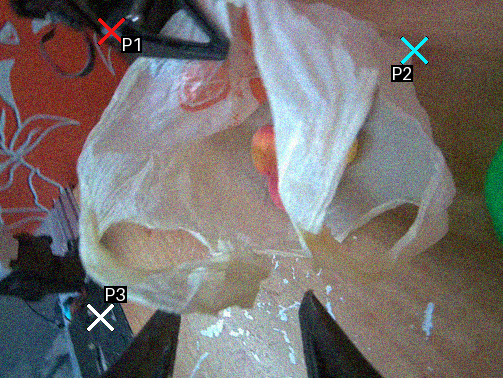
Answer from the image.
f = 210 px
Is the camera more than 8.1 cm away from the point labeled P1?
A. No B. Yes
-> B.
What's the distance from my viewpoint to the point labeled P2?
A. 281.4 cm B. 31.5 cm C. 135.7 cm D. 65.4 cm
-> B.
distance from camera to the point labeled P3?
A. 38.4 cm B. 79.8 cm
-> A.
